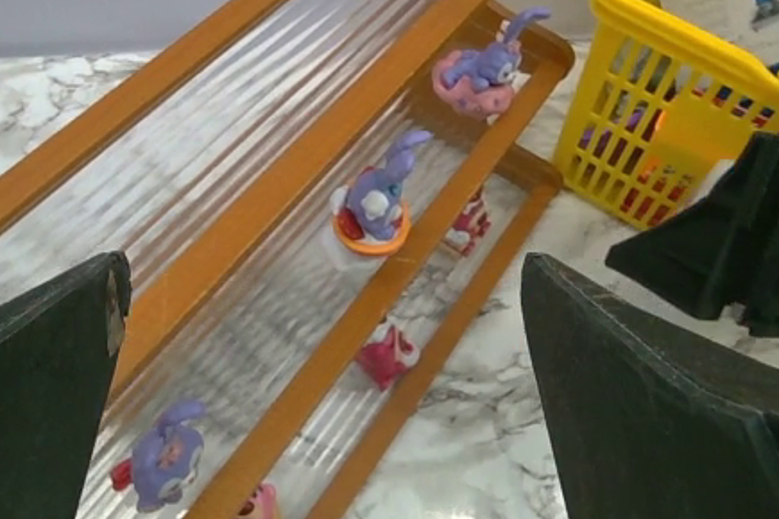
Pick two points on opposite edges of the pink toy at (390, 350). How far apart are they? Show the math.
True size: about 4.0 cm
Edge pixels: (367, 374), (405, 336)
Size in pixels = sqrt((405 - 367)^2 + (374 - 336)^2) = 54 px
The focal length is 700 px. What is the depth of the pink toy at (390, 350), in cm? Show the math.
Distance = focal length * true size / size in pixels = 700 * 4.0 / 54 = 51.9 cm
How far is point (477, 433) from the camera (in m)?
0.542
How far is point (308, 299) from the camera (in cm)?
59.3
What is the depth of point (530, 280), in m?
0.144
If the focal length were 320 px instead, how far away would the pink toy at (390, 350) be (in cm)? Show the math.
Distance = focal length * true size / size in pixels = 320 * 4.0 / 54 = 23.7 cm
